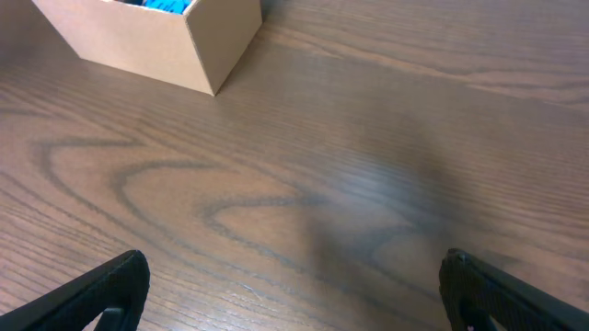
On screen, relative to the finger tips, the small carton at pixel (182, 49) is higher.
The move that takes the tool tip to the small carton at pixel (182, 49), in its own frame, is 105mm to the left, 53mm up and 228mm forward.
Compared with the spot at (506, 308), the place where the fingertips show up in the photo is higher.
